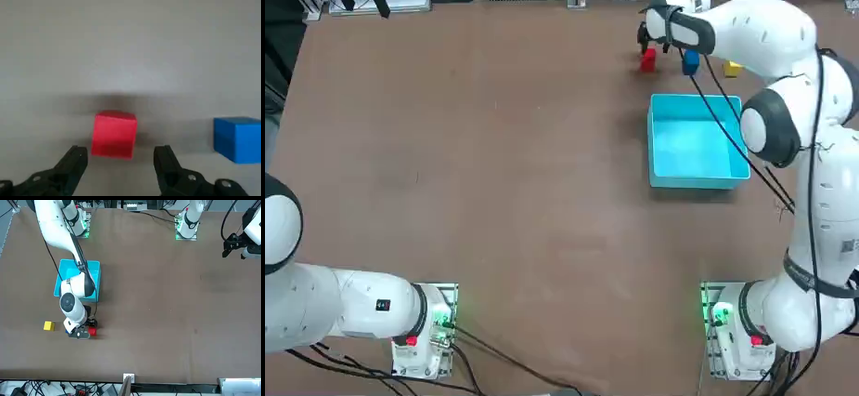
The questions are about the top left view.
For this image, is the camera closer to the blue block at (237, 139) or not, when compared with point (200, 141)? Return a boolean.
True
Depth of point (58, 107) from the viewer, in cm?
Approx. 22.6 cm.
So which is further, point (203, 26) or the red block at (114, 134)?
Point (203, 26).
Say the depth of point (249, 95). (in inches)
Approx. 9.3 in.
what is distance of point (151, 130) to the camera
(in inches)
Approx. 9.2 in.
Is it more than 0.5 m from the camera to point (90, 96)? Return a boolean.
False
